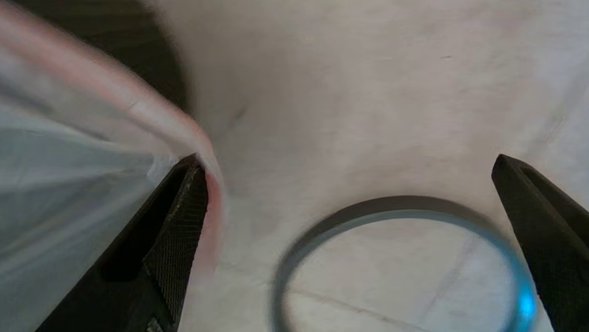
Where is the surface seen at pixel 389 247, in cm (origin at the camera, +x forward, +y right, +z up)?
(32.5, 8.6, -7.3)

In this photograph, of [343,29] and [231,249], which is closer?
[343,29]

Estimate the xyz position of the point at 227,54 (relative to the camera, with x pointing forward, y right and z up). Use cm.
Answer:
(27.2, -4.7, 7.9)

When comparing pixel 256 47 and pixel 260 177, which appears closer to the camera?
pixel 256 47

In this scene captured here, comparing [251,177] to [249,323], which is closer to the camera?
[251,177]

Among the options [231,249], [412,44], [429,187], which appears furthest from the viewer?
[231,249]

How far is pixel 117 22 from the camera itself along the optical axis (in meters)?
0.273

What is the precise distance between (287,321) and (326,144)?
198 mm

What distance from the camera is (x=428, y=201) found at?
298 mm

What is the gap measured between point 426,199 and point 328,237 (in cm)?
9.0

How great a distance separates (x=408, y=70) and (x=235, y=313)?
0.285 metres

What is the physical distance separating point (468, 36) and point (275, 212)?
0.201 m

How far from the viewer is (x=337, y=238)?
32.8 cm

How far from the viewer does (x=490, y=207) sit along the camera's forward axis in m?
0.297

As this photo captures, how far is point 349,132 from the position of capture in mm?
284

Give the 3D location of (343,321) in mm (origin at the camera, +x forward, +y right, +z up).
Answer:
(370, 51, -160)

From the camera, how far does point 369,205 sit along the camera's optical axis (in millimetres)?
306

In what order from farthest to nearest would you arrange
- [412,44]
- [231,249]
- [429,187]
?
[231,249] > [429,187] > [412,44]

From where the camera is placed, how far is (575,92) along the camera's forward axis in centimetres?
24.9

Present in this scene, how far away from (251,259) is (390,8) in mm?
241

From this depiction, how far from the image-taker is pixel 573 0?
225 mm

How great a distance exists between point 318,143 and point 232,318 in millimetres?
214

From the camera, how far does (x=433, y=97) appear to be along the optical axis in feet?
0.867
